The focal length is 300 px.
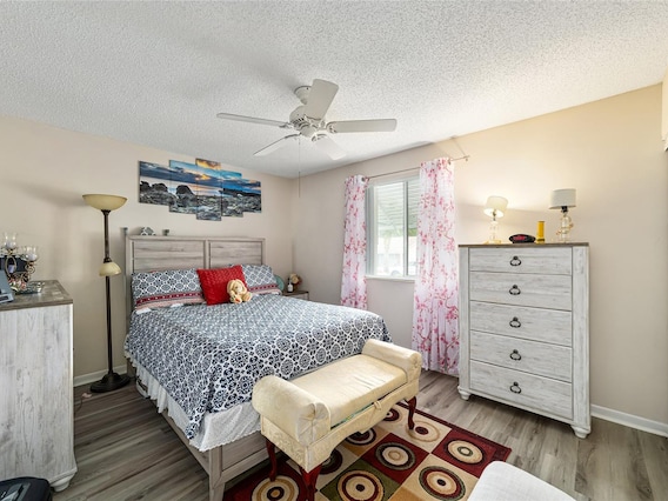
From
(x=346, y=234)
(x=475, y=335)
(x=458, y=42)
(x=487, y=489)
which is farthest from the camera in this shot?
(x=346, y=234)

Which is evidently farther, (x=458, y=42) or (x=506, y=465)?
(x=458, y=42)

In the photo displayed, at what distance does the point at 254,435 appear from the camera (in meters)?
1.74

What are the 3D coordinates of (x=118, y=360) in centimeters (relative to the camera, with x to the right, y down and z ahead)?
(-228, 116, 317)

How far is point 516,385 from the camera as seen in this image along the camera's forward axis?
2.31 m

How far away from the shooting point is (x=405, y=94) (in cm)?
223

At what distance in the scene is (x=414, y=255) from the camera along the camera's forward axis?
3.57m

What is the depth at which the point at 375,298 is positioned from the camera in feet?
12.6

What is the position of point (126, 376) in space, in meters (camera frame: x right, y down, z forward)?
(-2.11, 1.29, 3.05)

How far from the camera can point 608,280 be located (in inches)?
90.9

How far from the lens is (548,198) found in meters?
2.57

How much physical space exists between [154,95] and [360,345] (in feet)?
8.11

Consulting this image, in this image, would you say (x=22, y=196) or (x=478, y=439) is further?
(x=22, y=196)

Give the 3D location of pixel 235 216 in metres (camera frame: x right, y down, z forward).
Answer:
(-1.36, -0.46, 4.14)

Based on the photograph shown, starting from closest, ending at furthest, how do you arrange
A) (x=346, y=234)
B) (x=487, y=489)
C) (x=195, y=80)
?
(x=487, y=489) < (x=195, y=80) < (x=346, y=234)

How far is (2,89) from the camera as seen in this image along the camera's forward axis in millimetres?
2175

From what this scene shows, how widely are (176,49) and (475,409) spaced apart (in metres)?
3.31

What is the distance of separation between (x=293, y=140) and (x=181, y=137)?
115cm

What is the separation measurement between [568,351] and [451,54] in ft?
7.03

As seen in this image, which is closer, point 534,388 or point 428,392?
point 534,388

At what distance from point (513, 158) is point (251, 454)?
3.13 meters

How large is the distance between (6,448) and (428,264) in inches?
129

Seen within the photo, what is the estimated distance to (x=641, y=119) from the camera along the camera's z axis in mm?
2177
